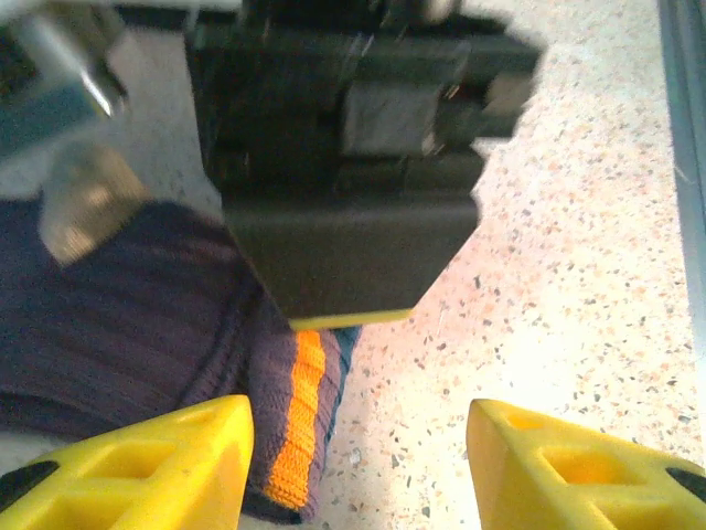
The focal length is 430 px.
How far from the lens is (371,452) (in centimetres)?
14.6

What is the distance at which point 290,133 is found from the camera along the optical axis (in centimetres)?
8.5

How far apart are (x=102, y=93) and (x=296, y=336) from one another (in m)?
0.077

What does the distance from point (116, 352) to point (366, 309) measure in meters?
0.081

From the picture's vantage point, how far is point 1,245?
149mm

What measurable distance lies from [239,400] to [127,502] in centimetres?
3.1

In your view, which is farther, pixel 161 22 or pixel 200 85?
pixel 161 22

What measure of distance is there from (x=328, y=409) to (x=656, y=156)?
231 millimetres

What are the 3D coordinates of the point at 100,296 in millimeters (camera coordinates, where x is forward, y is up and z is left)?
(140, -11, 83)

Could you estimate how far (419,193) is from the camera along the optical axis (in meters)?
0.102

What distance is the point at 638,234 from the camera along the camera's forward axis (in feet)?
0.679

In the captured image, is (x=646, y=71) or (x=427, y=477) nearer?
(x=427, y=477)

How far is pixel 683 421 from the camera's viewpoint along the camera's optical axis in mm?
166

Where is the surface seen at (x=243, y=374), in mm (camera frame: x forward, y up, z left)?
(133, -34, 34)

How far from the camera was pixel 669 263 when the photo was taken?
0.201 metres

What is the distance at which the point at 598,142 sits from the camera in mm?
233

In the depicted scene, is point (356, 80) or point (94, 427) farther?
point (94, 427)

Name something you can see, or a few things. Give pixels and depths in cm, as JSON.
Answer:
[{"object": "orange-banded cuff", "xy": [296, 424], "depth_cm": 10.9}]
